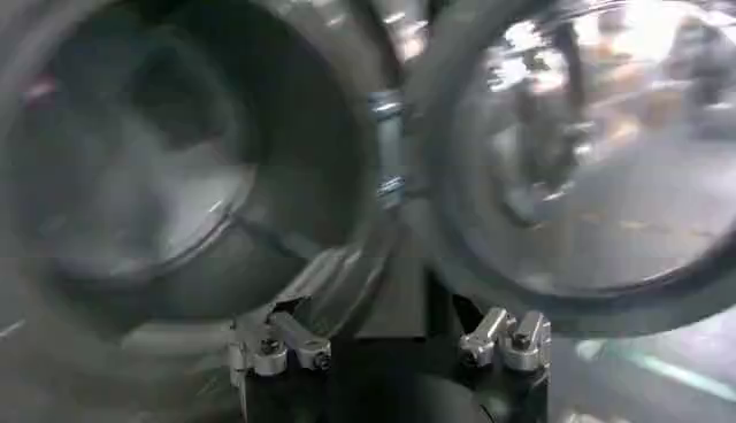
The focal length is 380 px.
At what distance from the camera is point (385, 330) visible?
69.5 centimetres

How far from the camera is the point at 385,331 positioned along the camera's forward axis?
0.697m

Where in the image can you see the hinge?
(389,150)
